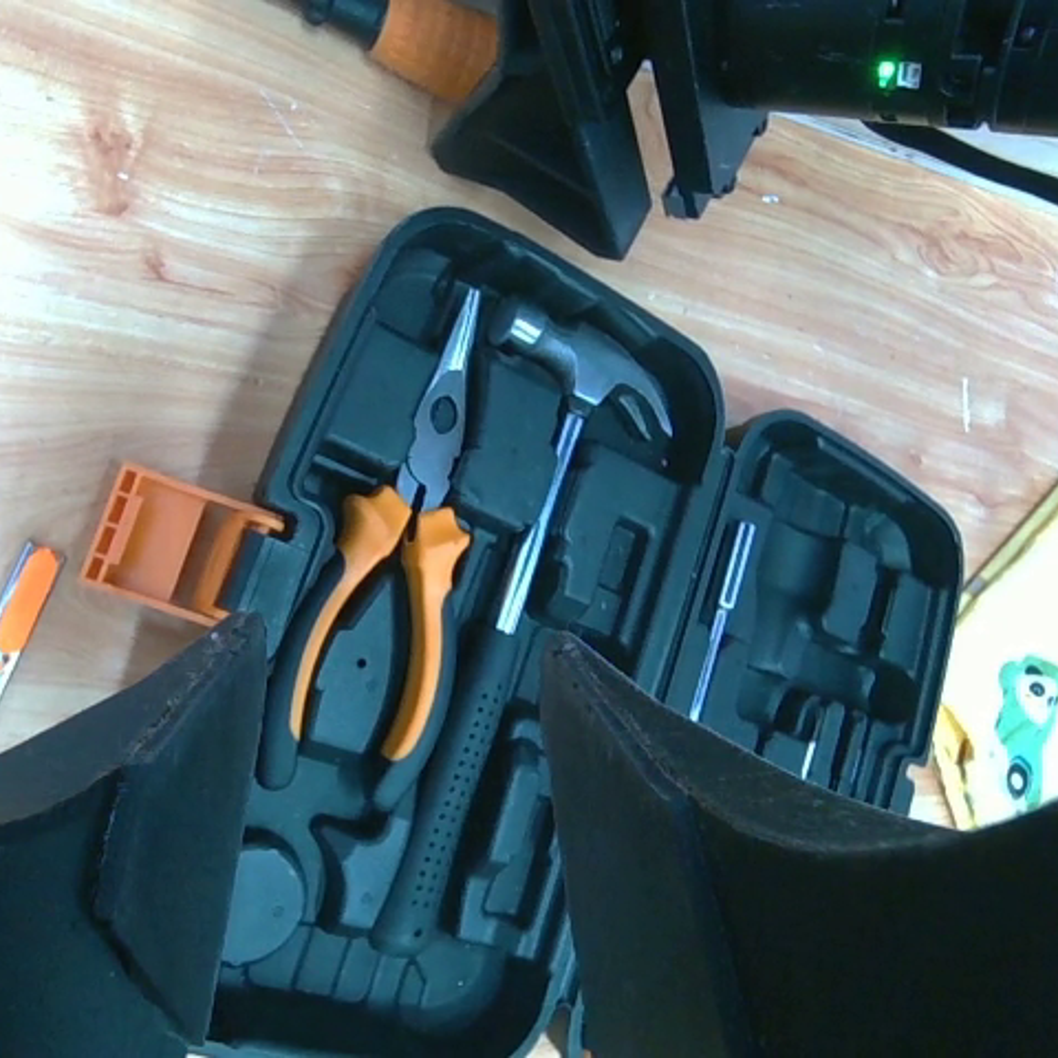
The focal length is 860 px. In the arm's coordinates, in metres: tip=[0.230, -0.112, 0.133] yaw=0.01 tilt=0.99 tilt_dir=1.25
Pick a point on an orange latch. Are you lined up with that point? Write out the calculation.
Orange latch: pixel (166, 541)
Going straight down, the gripper lands at: (224, 610)
Error right in the picture ≈ -0.020 m
Error up in the picture ≈ 0.020 m
Picture right, in the arm's axes = (cos(yaw), sin(yaw)) = (cos(0.01), sin(0.01)) = (1.000, 0.010)
Picture up, in the arm's axes = (-sin(yaw), cos(yaw)) = (-0.010, 1.000)
Move = error right × picture right + error up × picture up = -0.020 × (1.000, 0.010) + 0.020 × (-0.010, 1.000) = (-0.020, 0.020) m
Target = tip + move = (0.230, -0.112) + (-0.020, 0.020) = (0.210, -0.092) m
Distance to move = √((-0.020)² + 0.020²) = 0.028 m
Lined up (within 0.02 m)? 0.028 ≥ 0.02, so no
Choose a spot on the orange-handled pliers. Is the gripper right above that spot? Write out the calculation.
Orange-handled pliers: pixel (402, 512)
Going straight down, the gripper lands at: (224, 610)
Error right in the picture ≈ 0.045 m
Error up in the picture ≈ 0.031 m
Picture right, in the arm's axes = (cos(yaw), sin(yaw)) = (cos(0.01), sin(0.01)) = (1.000, 0.010)
Picture up, in the arm's axes = (-sin(yaw), cos(yaw)) = (-0.010, 1.000)
Move = error right × picture right + error up × picture up = 0.045 × (1.000, 0.010) + 0.031 × (-0.010, 1.000) = (0.045, 0.031) m
Target = tip + move = (0.230, -0.112) + (0.045, 0.031) = (0.275, -0.081) m
Distance to move = √(0.045² + 0.031²) = 0.055 m
Lined up (within 0.02 m)? 0.055 ≥ 0.02, so no
